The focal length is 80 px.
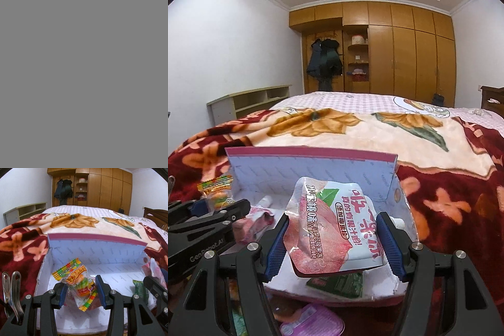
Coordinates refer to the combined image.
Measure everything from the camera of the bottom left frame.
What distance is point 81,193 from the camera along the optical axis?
94.01 inches

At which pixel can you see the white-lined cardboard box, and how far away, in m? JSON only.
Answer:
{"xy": [97, 250], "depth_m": 0.195}

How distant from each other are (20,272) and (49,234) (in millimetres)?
132

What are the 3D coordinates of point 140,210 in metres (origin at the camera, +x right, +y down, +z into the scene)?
(1.734, -1.298, 1.691)

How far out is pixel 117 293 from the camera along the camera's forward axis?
0.236ft

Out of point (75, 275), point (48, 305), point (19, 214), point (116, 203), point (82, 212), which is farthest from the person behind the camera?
point (116, 203)

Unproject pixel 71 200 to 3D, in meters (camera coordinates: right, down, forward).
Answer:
(-0.465, -2.059, 2.616)

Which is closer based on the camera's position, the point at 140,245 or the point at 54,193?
the point at 140,245

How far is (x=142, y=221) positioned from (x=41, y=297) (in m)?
1.36

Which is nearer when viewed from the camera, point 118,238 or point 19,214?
point 118,238

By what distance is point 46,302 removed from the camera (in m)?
0.06

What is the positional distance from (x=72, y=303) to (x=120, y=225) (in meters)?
0.63

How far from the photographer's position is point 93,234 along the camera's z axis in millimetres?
164

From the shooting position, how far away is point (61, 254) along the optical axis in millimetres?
190

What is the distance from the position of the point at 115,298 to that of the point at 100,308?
8.4 cm

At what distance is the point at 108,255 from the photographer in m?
0.21

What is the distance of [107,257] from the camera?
214 mm

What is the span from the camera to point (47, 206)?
2.38 m
